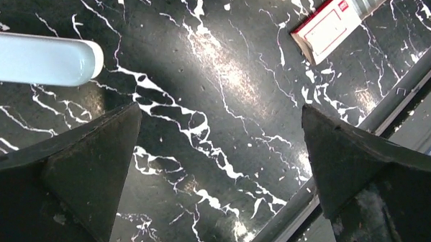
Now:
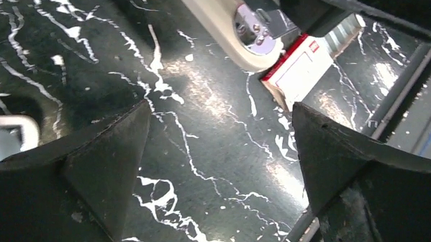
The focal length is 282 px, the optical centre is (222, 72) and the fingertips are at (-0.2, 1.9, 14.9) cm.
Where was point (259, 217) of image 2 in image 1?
[282, 160]
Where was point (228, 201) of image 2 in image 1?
[255, 140]
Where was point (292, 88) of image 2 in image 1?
[319, 43]
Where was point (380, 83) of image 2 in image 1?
[410, 50]
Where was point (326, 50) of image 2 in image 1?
[355, 11]
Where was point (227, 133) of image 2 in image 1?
[257, 78]
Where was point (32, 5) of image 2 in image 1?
out of view
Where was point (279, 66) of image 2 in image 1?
[308, 21]
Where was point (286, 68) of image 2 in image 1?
[314, 23]
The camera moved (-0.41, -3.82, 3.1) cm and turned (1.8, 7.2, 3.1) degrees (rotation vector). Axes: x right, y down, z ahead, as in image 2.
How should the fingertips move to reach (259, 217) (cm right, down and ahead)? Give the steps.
Same point in image 1: (282, 160)
Lens distortion: small
Corrected for the turn = (282, 160) rotated by (-1.8, -7.2, -3.1) degrees = (251, 166)
Shift in y = 166 - 217 = -51 px
Pixels from centre = 166 - 72 = 94 px
Depth = (focal length * move down - pixels from centre * move ahead) / shift = (282 * (-3.82) - 94 * 3.1) / (-51) = (-1077.24 - 291.4) / (-51) = -1368.64 / (-51) = 26.8 cm
Right of the camera ≈ 3.5 cm
Down from the camera ≈ 13.9 cm
Offset = (right, down, depth) - fingertips = (3.5, 13.9, 26.8) - (-0.2, 1.9, 14.9) = (3.7, 12.0, 11.9) cm
If I closed now, would that point be between the fingertips? no
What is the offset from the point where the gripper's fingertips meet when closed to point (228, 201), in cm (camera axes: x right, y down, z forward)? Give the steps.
Same point in image 1: (255, 140)
Lens distortion: small
Corrected for the turn = (255, 140) rotated by (-1.8, -7.2, -3.1) degrees = (223, 148)
Shift in y = 148 - 201 = -53 px
Pixels from centre = 148 - 72 = 76 px
Depth = (focal length * move down - pixels from centre * move ahead) / shift = (282 * (-3.82) - 76 * 3.1) / (-53) = (-1077.24 - 235.6) / (-53) = -1312.84 / (-53) = 24.8 cm
Right of the camera = (x - centre x) * depth / focal length = (228 - 222) * 24.8 / 282 = 0.5 cm
Down from the camera = (y - centre y) * depth / focal length = (201 - 72) * 24.8 / 282 = 11.3 cm
Offset = (right, down, depth) - fingertips = (0.5, 11.3, 24.8) - (-0.2, 1.9, 14.9) = (0.7, 9.4, 9.9) cm
If I closed now, would that point be between the fingertips? no
